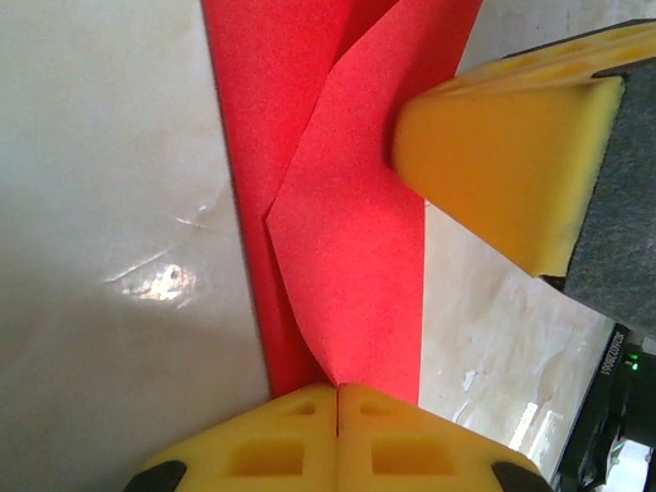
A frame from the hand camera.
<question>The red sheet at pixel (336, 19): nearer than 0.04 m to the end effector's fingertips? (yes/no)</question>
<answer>No.</answer>
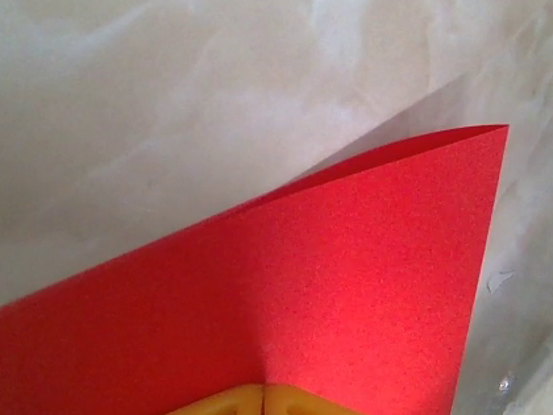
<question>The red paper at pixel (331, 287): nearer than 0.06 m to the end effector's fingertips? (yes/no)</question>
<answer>Yes.</answer>
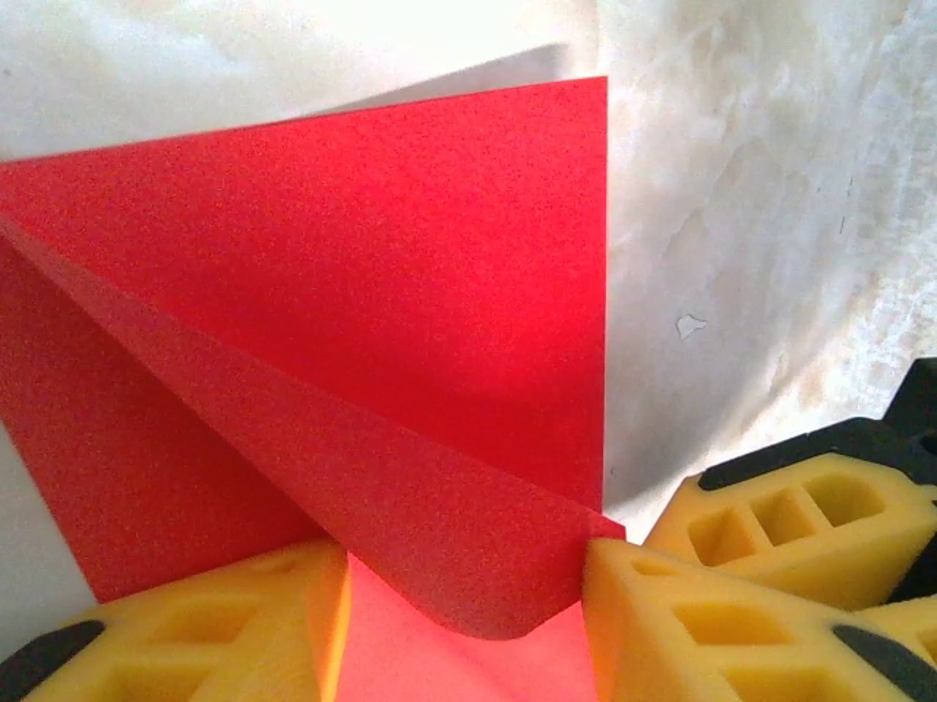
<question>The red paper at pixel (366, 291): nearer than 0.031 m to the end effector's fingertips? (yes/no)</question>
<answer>No.</answer>
